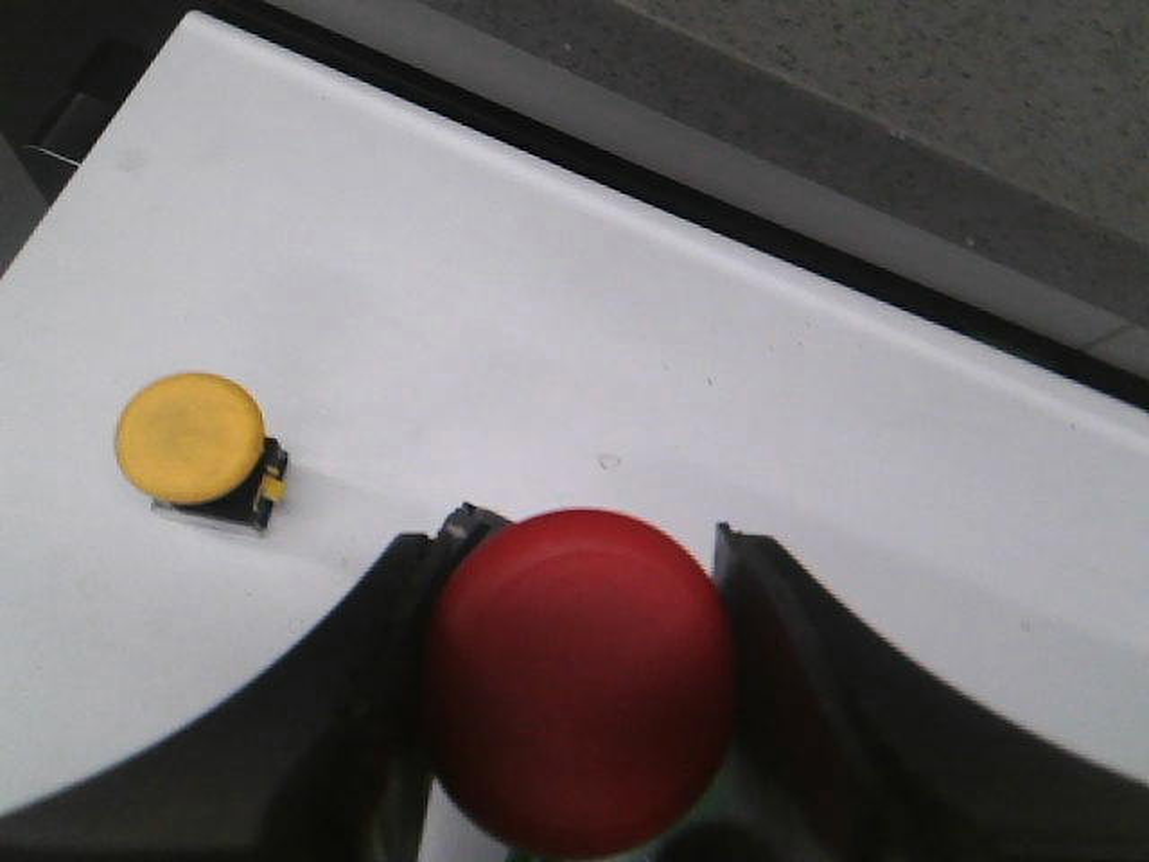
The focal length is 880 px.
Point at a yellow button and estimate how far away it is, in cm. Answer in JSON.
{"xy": [189, 435], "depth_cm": 24.2}
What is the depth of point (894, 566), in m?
0.350
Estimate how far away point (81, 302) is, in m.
0.320
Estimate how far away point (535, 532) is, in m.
0.109
